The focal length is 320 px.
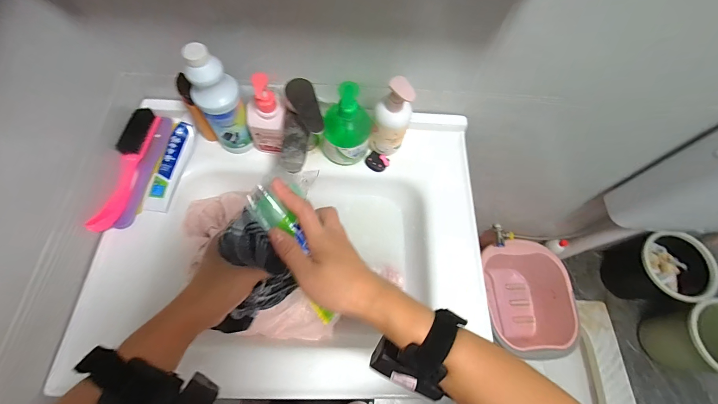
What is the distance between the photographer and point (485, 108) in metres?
1.334

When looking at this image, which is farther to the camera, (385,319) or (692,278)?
(692,278)

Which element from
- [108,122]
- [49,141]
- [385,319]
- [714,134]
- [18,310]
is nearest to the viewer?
[385,319]

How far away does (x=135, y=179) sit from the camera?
0.527 metres

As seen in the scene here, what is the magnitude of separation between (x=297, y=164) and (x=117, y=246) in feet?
1.037

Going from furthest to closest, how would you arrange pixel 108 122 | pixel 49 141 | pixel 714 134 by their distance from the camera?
1. pixel 714 134
2. pixel 108 122
3. pixel 49 141

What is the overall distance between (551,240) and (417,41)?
3.518 feet

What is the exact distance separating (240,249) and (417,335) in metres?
0.167

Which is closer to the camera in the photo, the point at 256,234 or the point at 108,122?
the point at 256,234

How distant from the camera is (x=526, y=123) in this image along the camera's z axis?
1209 millimetres

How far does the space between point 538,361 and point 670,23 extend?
1.127m

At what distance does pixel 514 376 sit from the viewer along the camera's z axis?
0.240 m

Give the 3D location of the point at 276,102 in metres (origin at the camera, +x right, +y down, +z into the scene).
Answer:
(-0.131, -0.158, 0.502)

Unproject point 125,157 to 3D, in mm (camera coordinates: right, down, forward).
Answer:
(-390, -74, 531)

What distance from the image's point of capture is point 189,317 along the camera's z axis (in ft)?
0.889

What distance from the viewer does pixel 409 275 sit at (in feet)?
1.833

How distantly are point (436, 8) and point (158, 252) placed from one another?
0.643 m

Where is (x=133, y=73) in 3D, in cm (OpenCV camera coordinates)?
(-38.0, -21.6, 53.4)

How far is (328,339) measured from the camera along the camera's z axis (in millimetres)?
503

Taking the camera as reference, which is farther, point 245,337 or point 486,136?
point 486,136

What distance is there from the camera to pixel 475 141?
4.505 feet

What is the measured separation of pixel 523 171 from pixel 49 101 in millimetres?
1328

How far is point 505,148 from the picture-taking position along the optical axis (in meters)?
1.284
